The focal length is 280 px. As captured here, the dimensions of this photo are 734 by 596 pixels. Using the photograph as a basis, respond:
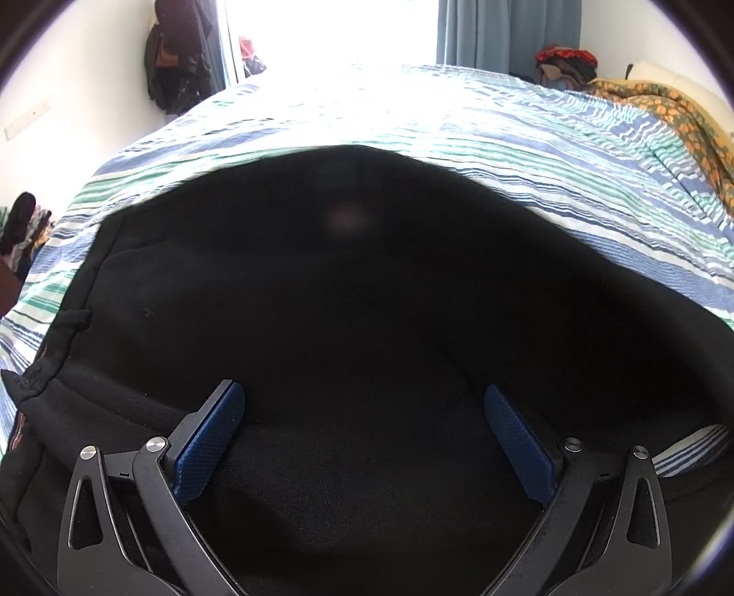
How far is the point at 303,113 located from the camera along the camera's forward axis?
0.351 metres

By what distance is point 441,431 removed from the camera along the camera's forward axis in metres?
0.092

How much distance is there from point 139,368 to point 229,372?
5.7cm

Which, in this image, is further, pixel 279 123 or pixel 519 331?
pixel 279 123

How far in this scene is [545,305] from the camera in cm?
12.3

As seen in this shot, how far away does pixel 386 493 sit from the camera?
0.078 meters

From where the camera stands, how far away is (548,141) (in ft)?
1.000

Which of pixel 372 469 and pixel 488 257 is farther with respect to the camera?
pixel 488 257

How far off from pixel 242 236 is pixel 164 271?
0.200 feet

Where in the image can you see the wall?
(91,68)

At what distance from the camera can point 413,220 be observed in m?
0.163

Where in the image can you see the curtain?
[547, 29]

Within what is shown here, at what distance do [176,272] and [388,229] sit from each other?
0.449ft

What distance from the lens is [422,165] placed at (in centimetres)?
19.4

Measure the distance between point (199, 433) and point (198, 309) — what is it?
0.260 ft

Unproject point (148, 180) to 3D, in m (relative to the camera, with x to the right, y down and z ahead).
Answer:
(-0.270, -0.155, 0.252)

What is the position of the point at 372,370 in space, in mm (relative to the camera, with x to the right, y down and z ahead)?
(3, 26, 109)

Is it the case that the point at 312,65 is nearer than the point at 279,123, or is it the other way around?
the point at 279,123

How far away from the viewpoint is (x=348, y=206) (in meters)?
0.176
